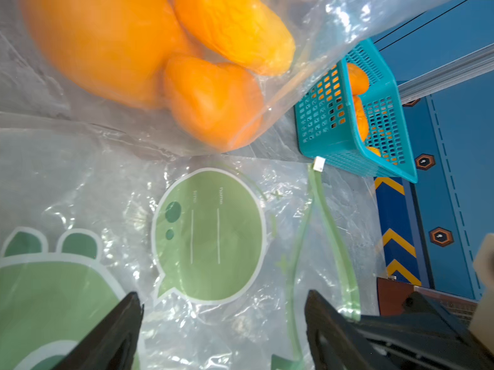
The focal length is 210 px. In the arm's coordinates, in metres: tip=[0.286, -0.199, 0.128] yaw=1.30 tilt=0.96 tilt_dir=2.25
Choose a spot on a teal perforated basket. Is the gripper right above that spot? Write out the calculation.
Teal perforated basket: at (325, 114)
Going straight down, the gripper lands at: (138, 274)
Offset right in the picture ≈ 0.238 m
Offset up in the picture ≈ 0.204 m
Picture right, in the arm's axes = (cos(yaw), sin(yaw)) = (cos(1.30), sin(1.30)) = (0.267, 0.964)
Picture up, in the arm's axes = (-sin(yaw), cos(yaw)) = (-0.964, 0.267)
Move = offset right * picture right + offset up * picture up = 0.238 * (0.267, 0.964) + 0.204 * (-0.964, 0.267) = (-0.133, 0.284) m
Goal = tip + move = (0.286, -0.199) + (-0.133, 0.284) = (0.153, 0.085) m
Distance to move = sqrt((-0.133)^2 + 0.284^2) = 0.314 m
Lined up (within 0.02 m)? 0.314 >= 0.02, so no
